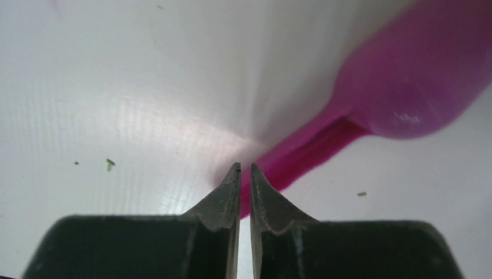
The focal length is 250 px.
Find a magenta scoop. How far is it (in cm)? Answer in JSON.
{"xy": [414, 77], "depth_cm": 12.1}
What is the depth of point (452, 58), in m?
0.12
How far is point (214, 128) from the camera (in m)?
0.17
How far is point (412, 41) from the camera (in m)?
0.12
